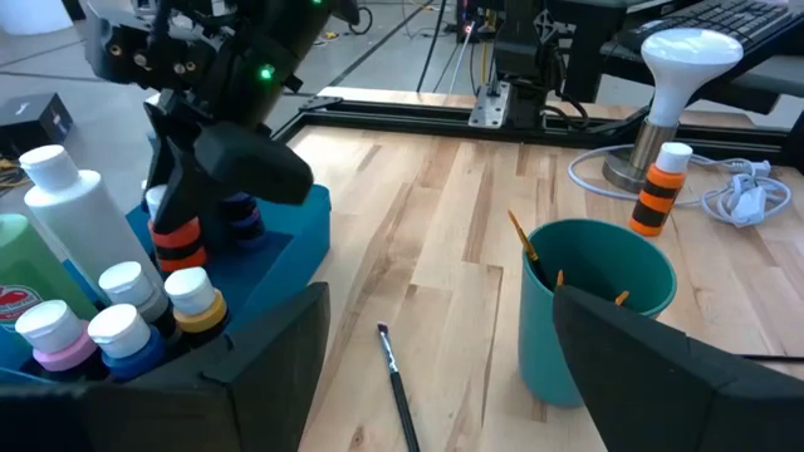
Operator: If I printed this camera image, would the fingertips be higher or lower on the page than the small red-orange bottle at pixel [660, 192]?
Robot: lower
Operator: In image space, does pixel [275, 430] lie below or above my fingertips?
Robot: below
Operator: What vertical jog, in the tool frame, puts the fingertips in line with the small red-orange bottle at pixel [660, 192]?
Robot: down 50mm
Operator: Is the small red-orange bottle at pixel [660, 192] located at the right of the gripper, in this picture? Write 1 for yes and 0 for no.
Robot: 1
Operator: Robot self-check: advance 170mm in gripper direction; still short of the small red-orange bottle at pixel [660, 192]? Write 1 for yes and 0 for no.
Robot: 1
